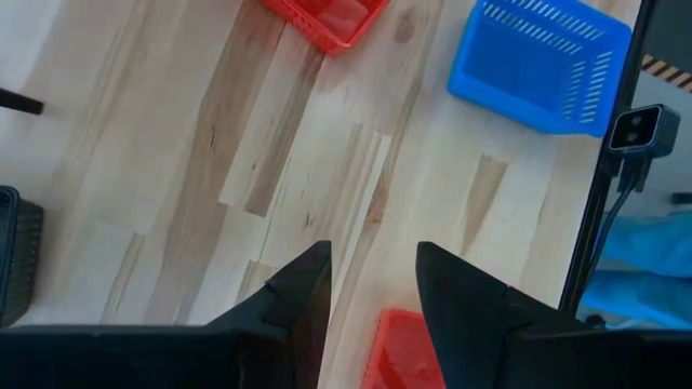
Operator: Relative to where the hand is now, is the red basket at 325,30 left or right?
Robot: left
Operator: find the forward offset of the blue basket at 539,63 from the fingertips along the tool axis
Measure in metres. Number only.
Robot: 0.311
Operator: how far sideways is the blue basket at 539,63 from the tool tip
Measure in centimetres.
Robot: 19.7 right
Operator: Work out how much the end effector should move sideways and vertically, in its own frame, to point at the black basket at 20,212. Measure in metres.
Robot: 0.244 left, then 0.038 down
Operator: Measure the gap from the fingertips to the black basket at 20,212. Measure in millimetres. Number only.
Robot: 279
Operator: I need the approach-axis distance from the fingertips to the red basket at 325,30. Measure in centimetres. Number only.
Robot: 22.6
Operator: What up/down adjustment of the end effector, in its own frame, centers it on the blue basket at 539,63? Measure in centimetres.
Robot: 6.4 up
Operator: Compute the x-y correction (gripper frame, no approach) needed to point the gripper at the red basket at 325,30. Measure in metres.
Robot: 0.030 left, then 0.087 up
